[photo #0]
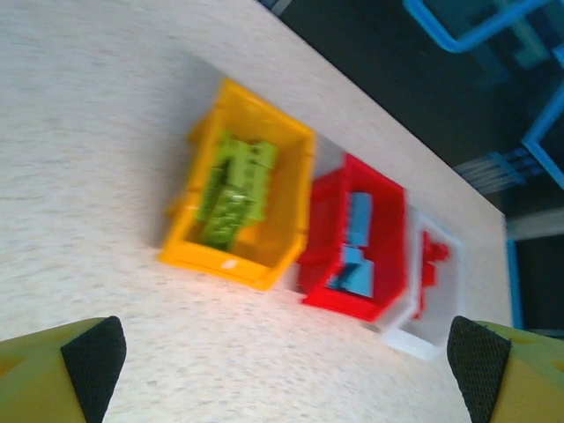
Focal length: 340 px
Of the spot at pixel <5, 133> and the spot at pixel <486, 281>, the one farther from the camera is the spot at pixel <486, 281>.
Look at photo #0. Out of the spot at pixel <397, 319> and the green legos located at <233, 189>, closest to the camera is the green legos located at <233, 189>.
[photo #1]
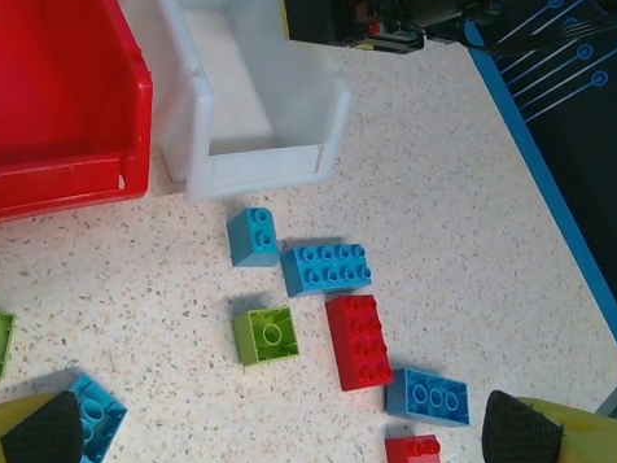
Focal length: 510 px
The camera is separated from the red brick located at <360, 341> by 35.0cm.
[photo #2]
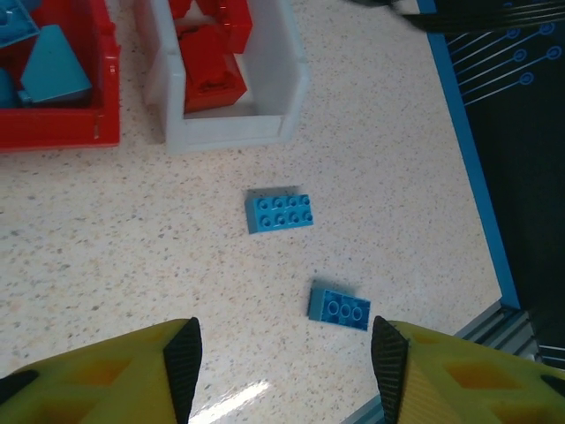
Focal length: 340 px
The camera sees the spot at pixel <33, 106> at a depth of 22.7cm.
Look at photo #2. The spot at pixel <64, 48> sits 23.5cm from the camera.
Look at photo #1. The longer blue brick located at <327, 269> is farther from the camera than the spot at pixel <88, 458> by 13.4cm.
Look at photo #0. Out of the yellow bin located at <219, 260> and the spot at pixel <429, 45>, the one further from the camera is the spot at pixel <429, 45>.
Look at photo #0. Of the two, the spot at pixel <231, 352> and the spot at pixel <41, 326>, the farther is the spot at pixel <231, 352>.
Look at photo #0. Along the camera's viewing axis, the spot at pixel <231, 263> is 32.6cm out.
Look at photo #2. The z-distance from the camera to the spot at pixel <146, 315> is 26.7cm.
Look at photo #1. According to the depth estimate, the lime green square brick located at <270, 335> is 31.6cm from the camera.
